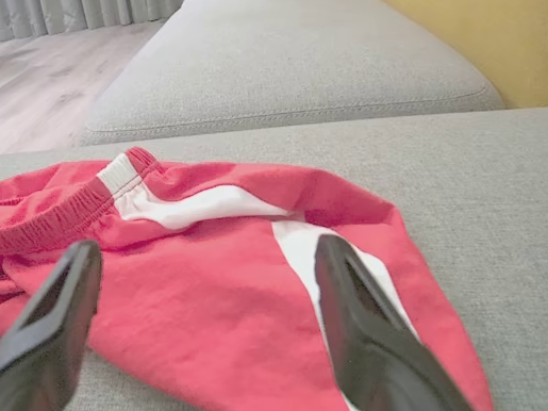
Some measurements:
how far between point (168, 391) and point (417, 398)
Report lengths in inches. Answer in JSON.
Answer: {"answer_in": 5.6}
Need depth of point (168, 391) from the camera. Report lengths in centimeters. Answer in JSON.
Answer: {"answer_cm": 19.4}
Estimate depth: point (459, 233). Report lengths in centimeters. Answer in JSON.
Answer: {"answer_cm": 29.5}
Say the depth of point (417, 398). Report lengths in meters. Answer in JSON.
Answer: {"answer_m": 0.074}
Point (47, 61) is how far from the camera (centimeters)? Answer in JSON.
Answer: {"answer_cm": 275.3}
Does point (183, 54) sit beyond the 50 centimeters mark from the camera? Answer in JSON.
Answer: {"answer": true}
